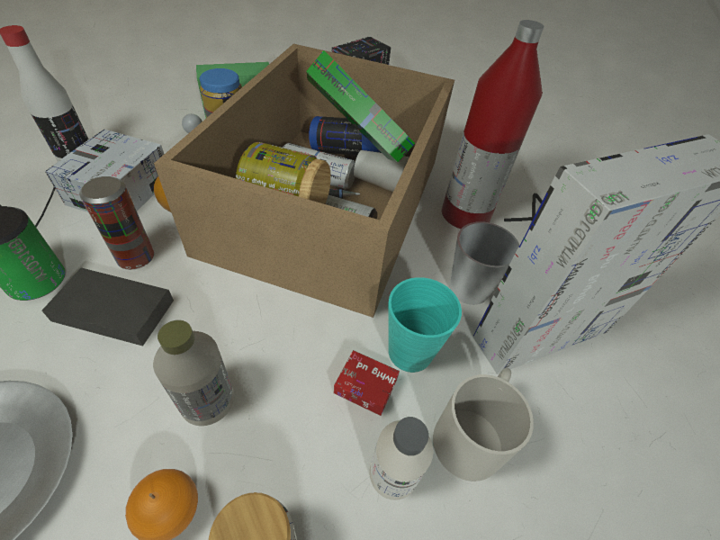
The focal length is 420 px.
how far away is point x=313, y=131 from the camera in this shot
In mm, please. Don't use digits.
Seven hundred ninety millimetres.
Would the box seen at x=107, y=161 be farther from the viewpoint than the jar seen at x=285, y=171? Return a boolean.
True
Which of point x=260, y=166 and point x=184, y=111 is at the front, depth-wise?
Point x=260, y=166.
Which of point x=38, y=290 and point x=229, y=35 is at the front, depth-wise?
Point x=38, y=290.
210 millimetres: is point x=182, y=337 farther than that from the camera? Return a boolean.
True
Quick check: how far is the box seen at x=107, y=161 from point x=313, y=131 (mm)? Don't use digits.
Three hundred forty-six millimetres.
Distance, the jar seen at x=285, y=171 to point x=38, y=290 (mm)? Don't use digits.
Three hundred sixty-nine millimetres.
